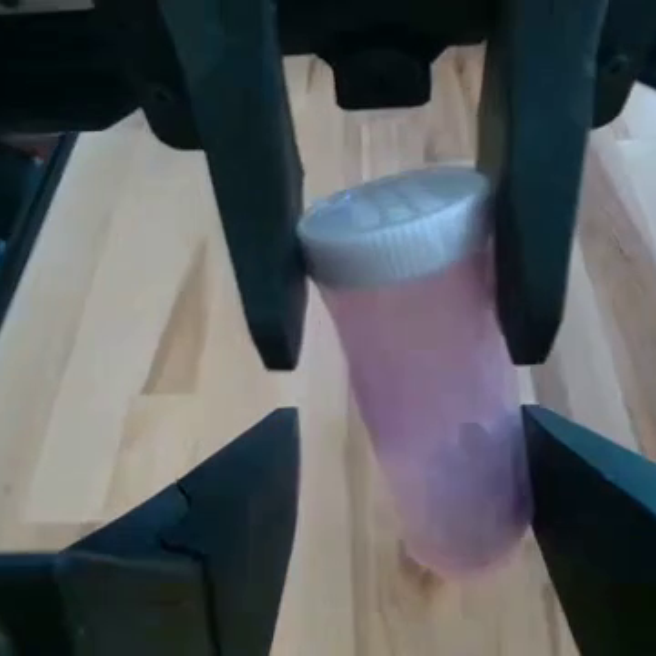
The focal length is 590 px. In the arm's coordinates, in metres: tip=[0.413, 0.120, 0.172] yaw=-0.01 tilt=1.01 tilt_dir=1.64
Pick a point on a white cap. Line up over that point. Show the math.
White cap: pixel (398, 228)
Where the gripper would land: (418, 427)
Offset right in the image ≈ -0.001 m
Offset up in the image ≈ 0.006 m
Image right, in the arm's axes = (cos(yaw), sin(yaw)) = (cos(-0.01), sin(-0.01)) = (1.000, -0.010)
Image up, in the arm's axes = (-sin(yaw), cos(yaw)) = (0.010, 1.000)
Move = offset right × image right + offset up × image up = -0.001 × (1.000, -0.010) + 0.006 × (0.010, 1.000) = (-0.001, 0.006) m
Goal = tip + move = (0.413, 0.120) + (-0.001, 0.006) = (0.412, 0.126) m
Distance to move = √((-0.001)² + 0.006²) = 0.006 m
Already lined up (within 0.02 m)? 0.006 < 0.02, so yes
